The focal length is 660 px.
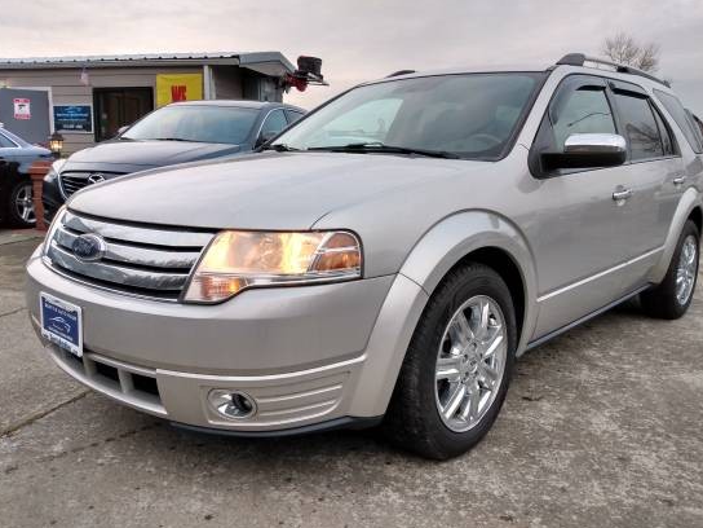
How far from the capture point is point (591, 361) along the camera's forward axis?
376 centimetres

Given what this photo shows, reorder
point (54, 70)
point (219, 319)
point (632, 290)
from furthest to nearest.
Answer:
point (54, 70) > point (632, 290) > point (219, 319)

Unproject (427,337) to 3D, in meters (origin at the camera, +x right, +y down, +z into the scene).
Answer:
(0.27, 0.26, 2.32)

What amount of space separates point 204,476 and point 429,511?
837 mm

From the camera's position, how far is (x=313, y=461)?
8.36ft

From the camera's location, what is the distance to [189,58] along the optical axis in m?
13.4

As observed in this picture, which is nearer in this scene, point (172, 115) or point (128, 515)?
point (128, 515)

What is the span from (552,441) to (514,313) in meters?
0.56

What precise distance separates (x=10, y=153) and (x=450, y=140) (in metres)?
6.95

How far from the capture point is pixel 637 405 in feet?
10.3

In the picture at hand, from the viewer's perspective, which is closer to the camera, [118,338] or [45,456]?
[118,338]

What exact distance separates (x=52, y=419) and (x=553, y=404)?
231 centimetres

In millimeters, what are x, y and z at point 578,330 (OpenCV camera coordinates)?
(1515, 445, 4358)

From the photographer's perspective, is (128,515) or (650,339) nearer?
(128,515)

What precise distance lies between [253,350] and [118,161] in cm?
447

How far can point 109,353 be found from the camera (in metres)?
2.21

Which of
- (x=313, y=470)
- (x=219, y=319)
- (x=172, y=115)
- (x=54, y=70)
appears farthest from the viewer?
(x=54, y=70)

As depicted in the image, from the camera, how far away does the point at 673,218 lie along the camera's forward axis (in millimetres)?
4285

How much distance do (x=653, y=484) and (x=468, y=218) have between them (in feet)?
3.95

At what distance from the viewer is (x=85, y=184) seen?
5910 millimetres

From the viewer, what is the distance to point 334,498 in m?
2.30

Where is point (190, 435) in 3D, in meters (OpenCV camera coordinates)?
(-0.67, 0.71, 2.74)

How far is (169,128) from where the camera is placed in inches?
274
